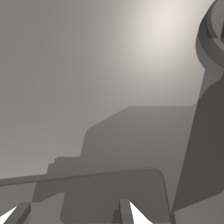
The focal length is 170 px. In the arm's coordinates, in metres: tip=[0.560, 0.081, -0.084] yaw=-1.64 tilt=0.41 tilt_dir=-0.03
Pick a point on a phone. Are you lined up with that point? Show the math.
Phone: pixel (77, 200)
Where the gripper would land: (77, 202)
Gap right in the picture ≈ 0.000 m
Gap up in the picture ≈ 0.001 m
Picture right, in the arm's axes = (cos(yaw), sin(yaw)) = (cos(-1.64), sin(-1.64)) = (-0.069, -0.998)
Picture up, in the arm's axes = (-sin(yaw), cos(yaw)) = (0.998, -0.069)
Move = gap right * picture right + gap up * picture up = 0.000 * (-0.069, -0.998) + 0.001 * (0.998, -0.069) = (0.001, 0.000) m
New position = tip + move = (0.560, 0.081) + (0.001, 0.000) = (0.561, 0.081) m
Distance to move = sqrt(0.001^2 + 0.000^2) = 0.001 m
Lined up (within 0.02 m)? 0.001 < 0.02, so yes
